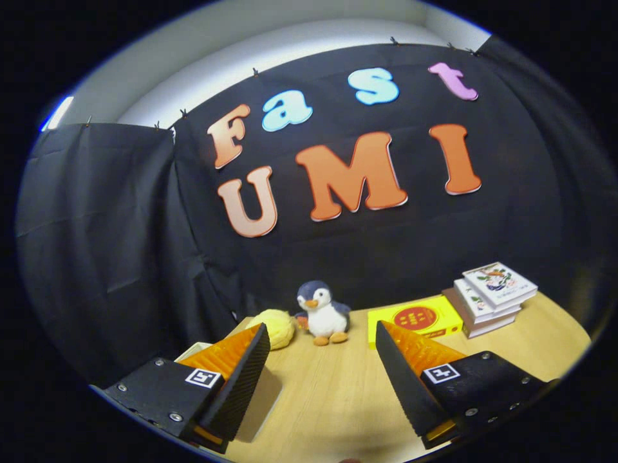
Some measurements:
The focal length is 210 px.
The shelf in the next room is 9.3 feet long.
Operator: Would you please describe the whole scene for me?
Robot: A two-jawed gripper reaches over a light wooden table holding several items, including a soft toy and some boldly coloured objects. Behind the table hangs a dark curtain decorated with large colourful letters. The view is rounded, as if taken through a fisheye lens.
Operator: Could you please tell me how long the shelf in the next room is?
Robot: 9.3 feet
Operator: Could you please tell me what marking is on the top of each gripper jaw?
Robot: A black-and-white square marker
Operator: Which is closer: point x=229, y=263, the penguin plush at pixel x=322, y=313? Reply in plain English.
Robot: Comparing point x=229, y=263 with the penguin plush at pixel x=322, y=313, the nearer to the camera is the penguin plush at pixel x=322, y=313.
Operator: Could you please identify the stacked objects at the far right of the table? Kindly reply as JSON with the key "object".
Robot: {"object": "books"}
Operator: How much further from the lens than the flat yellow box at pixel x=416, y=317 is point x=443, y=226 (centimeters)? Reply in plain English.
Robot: Taking the flat yellow box at pixel x=416, y=317 as the reference, point x=443, y=226 is farther away by 13.4 cm.
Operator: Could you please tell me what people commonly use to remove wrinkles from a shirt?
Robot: A clothes iron
